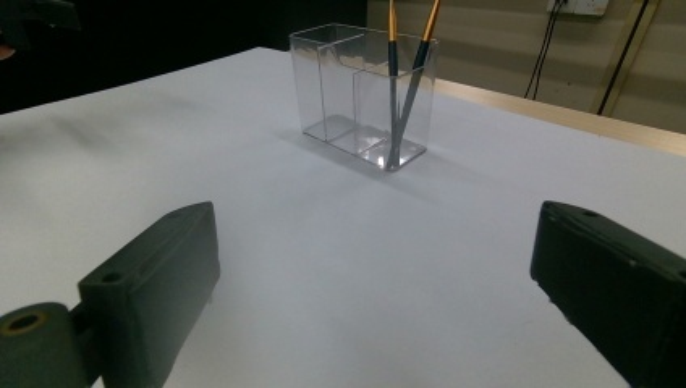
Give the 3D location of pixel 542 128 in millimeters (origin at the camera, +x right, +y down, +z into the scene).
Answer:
(207, -67, 361)

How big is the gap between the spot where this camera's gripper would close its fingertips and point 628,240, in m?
0.07

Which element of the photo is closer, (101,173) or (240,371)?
(240,371)

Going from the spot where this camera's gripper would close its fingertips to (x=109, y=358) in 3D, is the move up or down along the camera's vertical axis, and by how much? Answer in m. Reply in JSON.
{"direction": "down", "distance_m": 0.018}

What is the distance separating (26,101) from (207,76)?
0.47 m

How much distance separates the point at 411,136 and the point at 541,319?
0.17 metres

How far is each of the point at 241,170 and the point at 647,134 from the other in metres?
0.43

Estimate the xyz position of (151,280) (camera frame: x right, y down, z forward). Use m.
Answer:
(-0.030, 0.014, 0.056)

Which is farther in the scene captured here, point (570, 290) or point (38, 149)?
point (38, 149)

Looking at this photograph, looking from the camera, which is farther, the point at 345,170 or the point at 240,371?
the point at 345,170

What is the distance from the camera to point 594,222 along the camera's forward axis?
0.252 ft

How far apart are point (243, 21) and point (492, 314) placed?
3.444 feet

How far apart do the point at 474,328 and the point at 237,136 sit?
0.992ft

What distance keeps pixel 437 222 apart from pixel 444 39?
1.49 m

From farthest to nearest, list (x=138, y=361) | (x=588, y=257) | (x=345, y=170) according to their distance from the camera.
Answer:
(x=345, y=170)
(x=588, y=257)
(x=138, y=361)

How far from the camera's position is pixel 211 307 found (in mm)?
207

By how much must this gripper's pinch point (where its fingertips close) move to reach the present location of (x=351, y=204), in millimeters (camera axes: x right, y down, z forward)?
(-1, 3, 166)

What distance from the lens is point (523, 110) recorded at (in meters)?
0.45

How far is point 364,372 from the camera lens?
172 mm

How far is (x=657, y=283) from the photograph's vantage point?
0.197 feet

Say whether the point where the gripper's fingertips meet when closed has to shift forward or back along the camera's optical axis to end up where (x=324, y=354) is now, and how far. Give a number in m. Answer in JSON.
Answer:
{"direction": "forward", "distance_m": 0.067}

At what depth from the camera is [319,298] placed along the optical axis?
0.684 feet

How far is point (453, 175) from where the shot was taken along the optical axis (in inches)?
11.94

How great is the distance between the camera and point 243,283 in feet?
0.72

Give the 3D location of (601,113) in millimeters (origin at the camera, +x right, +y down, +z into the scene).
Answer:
(951, -291, 1284)

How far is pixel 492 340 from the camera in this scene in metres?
0.18

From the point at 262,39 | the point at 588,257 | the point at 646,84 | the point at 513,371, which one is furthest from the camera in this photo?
the point at 646,84
